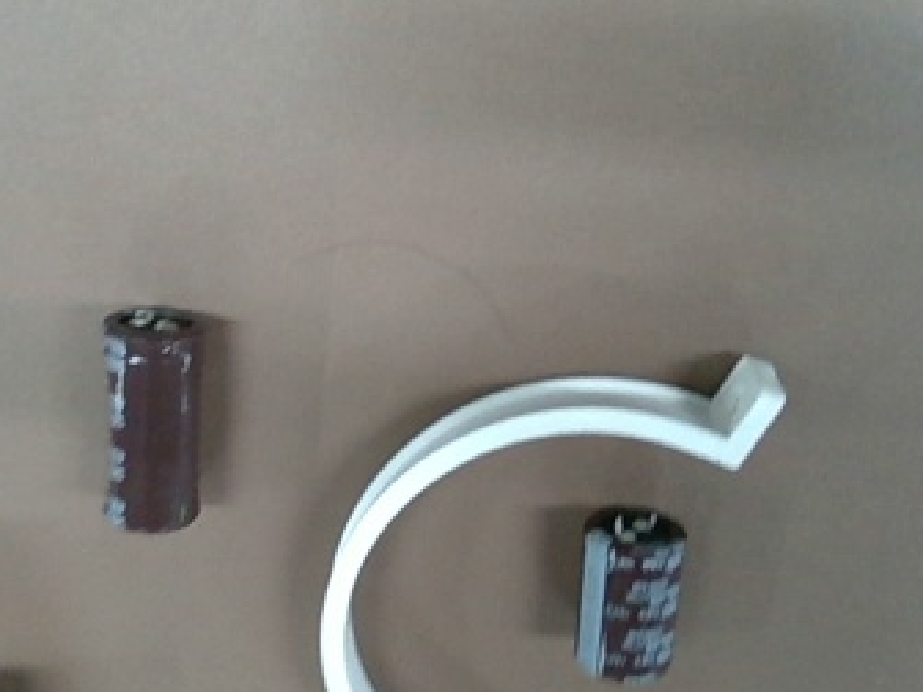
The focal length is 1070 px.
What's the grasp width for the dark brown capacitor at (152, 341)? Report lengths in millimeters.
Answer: I'd put it at 25 millimeters.
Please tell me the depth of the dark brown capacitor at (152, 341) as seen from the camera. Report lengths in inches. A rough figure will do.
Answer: Around 12 inches.
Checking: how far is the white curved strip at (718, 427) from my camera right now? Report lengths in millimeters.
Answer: Its depth is about 301 millimeters.
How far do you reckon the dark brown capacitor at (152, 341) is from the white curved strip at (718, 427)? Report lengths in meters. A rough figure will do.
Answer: Around 0.16 meters, point to point.
